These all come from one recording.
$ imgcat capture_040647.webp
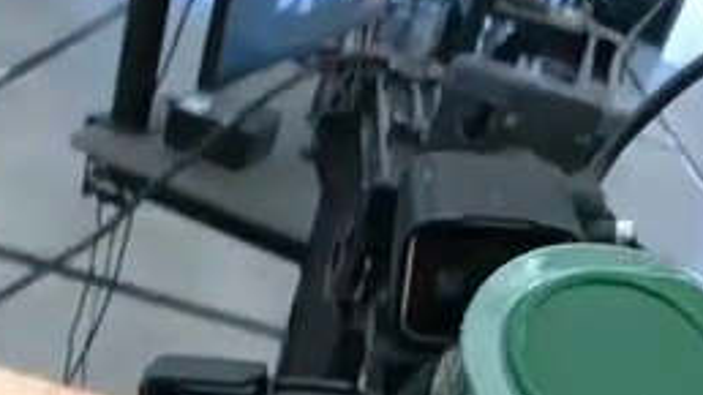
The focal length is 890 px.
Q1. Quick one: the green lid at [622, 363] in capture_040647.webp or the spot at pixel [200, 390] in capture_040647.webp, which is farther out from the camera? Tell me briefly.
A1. The spot at pixel [200, 390] in capture_040647.webp sits farther back.

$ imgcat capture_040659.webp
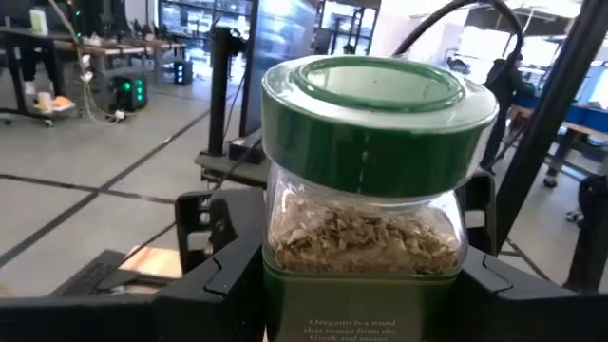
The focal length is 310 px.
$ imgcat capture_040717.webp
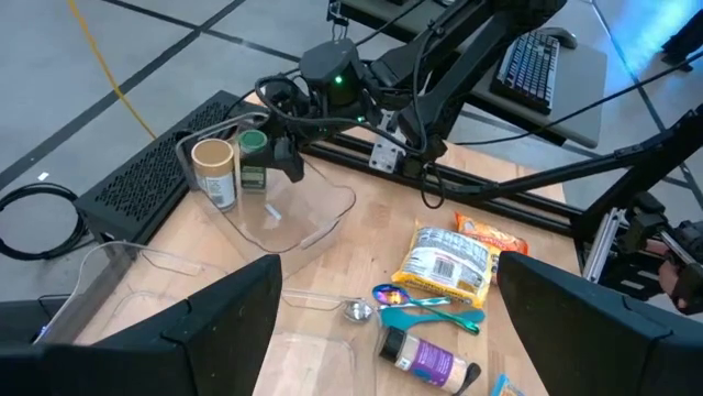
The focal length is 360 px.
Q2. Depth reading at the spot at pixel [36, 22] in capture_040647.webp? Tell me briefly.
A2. The spot at pixel [36, 22] in capture_040647.webp sits about 3.67 metres away.

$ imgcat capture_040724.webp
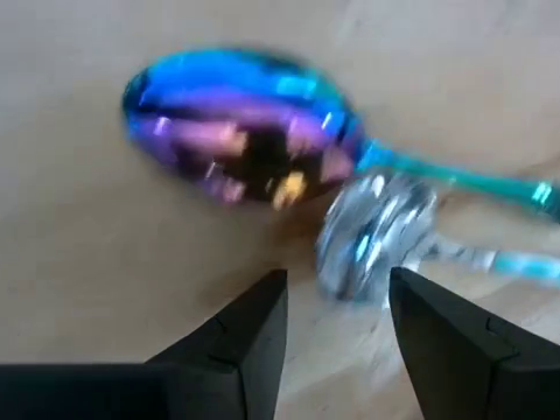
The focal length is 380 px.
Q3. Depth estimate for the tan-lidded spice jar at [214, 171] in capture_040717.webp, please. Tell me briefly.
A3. Depth: 0.51 metres.

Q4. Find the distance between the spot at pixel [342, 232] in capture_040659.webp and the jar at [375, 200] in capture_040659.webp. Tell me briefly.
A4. It comes to 0.01 metres.

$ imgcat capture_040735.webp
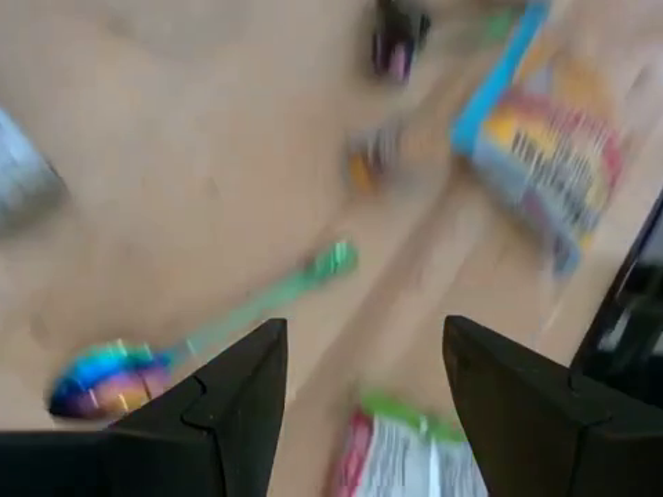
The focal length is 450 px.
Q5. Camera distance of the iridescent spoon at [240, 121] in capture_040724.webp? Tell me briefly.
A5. Somewhere near 0.08 metres.

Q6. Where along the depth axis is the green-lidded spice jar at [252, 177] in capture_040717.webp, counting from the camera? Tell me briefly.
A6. The depth is 0.59 metres.

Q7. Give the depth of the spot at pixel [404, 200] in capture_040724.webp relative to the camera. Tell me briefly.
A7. Around 0.10 metres.

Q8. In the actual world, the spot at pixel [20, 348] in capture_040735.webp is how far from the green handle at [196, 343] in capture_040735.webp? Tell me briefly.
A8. 0.08 metres

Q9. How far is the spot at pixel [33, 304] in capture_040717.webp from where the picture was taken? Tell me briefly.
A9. Estimated at 0.77 metres.

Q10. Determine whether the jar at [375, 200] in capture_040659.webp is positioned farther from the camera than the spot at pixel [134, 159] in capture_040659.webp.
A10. nope

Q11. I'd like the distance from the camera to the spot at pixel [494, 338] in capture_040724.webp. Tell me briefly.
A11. Roughly 0.06 metres.

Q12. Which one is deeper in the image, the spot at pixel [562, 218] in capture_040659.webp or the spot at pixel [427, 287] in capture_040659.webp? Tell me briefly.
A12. The more distant is the spot at pixel [562, 218] in capture_040659.webp.

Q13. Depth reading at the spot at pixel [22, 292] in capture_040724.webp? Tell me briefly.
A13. 0.08 metres, roughly.

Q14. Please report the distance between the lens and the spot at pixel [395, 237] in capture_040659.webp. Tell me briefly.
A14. Estimated at 0.06 metres.

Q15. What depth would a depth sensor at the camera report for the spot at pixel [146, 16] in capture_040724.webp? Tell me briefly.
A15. Depth: 0.08 metres.

